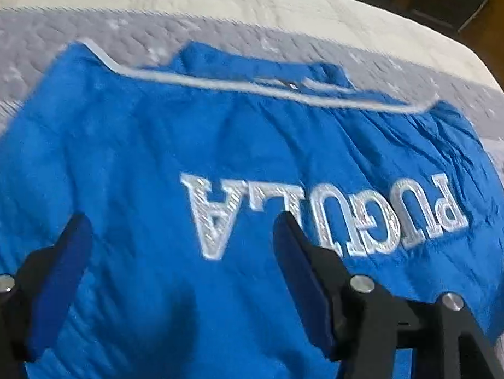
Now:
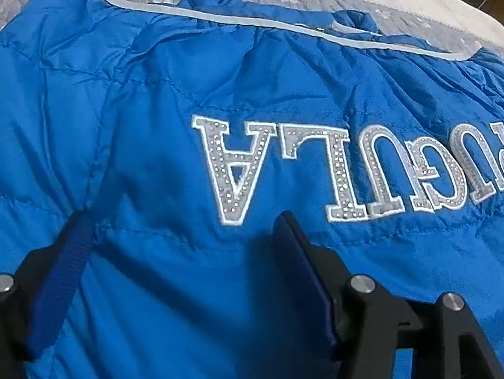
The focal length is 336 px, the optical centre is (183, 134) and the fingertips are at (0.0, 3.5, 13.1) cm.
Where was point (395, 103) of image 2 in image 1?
[348, 161]
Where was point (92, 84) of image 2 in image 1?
[101, 147]
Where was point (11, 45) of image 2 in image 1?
[35, 118]
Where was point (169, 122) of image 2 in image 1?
[162, 178]
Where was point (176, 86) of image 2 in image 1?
[168, 147]
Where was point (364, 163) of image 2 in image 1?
[314, 216]
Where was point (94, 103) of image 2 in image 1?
[103, 163]
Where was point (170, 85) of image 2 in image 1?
[163, 146]
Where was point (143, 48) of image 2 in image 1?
[141, 115]
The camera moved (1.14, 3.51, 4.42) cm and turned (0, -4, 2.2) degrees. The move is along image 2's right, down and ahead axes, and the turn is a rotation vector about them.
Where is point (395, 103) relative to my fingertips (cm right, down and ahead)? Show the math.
Match in image 1: (348, 161)
Lens distortion: too large to triangulate
Depth by eye ~ 16.5 cm
Right of the camera ~ 12.3 cm
Down from the camera ~ -1.8 cm
Offset = (right, down, depth) - fingertips = (12.3, -1.8, 16.5) - (0.0, 3.5, 13.1) = (12.3, -5.3, 3.4) cm
Between the fingers? no
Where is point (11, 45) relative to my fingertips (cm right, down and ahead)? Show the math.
Match in image 1: (35, 118)
Lens distortion: too large to triangulate
Depth by eye ~ 16.0 cm
Right of the camera ~ -9.3 cm
Down from the camera ~ -4.8 cm
Offset = (right, down, depth) - fingertips = (-9.3, -4.8, 16.0) - (0.0, 3.5, 13.1) = (-9.3, -8.3, 2.9) cm
Between the fingers? no
